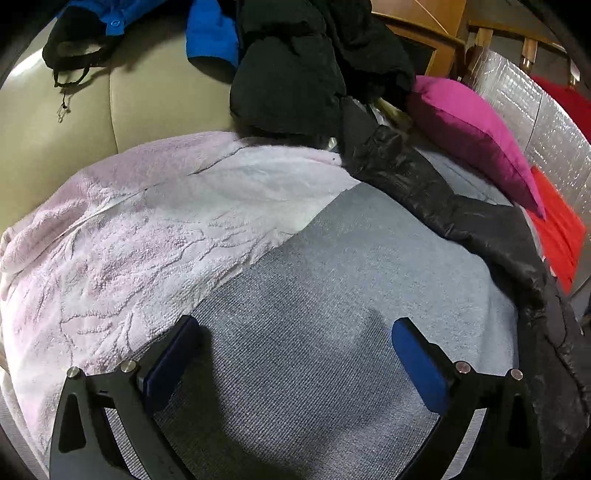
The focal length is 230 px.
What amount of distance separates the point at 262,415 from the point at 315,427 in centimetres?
2.5

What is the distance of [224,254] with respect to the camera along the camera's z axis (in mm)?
142

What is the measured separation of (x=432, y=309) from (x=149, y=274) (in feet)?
0.639

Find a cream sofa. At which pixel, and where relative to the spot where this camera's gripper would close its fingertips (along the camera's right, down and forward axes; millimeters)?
(155, 107), offset (-162, -203, 56)

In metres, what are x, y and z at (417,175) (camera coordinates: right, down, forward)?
(0.175, -0.109, 0.277)

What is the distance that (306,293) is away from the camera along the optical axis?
0.134 m

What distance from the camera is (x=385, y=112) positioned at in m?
0.357

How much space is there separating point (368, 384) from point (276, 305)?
0.067m

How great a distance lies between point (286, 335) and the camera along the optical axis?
112 millimetres

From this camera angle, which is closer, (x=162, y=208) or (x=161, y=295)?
(x=161, y=295)

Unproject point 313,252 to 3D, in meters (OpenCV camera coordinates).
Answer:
(0.013, 0.001, 0.160)

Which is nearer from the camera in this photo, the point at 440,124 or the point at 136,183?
the point at 136,183

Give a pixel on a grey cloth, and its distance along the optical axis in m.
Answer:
(314, 295), 0.134 m

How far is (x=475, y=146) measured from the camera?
261mm

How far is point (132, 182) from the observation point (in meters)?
0.156

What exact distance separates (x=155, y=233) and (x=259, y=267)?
0.259 ft

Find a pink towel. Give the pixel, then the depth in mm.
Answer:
[129, 240], 126 mm

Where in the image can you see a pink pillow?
[477, 126]

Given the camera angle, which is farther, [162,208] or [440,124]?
[440,124]

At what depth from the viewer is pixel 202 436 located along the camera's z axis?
0.220 ft

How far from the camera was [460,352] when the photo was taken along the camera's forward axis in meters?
0.119
